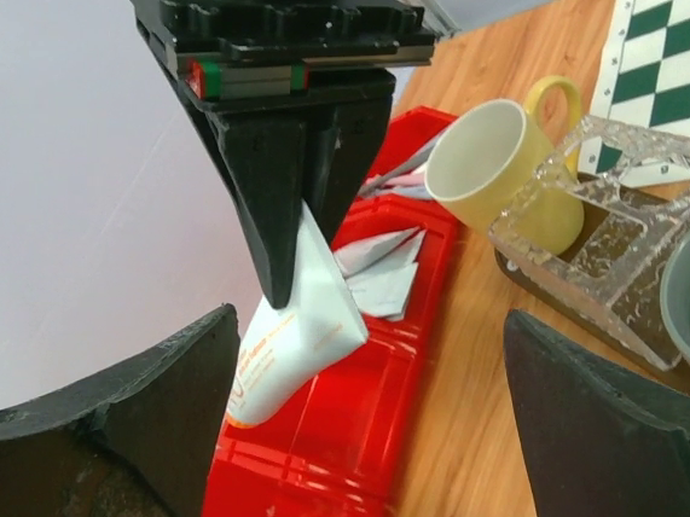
Depth to the spot at [325, 470], please. Answer: Roughly 387 millimeters from the viewpoint.
How much is the distance from the spot at [288, 58] to the spot at [46, 85]? Answer: Somewhere around 521 millimeters.
Tell me the distance between the camera and the spot at [425, 32]. Answer: The depth is 160 millimeters.
Estimate how far from the lens the spot at [378, 3] is. Answer: I'd estimate 155 millimeters.
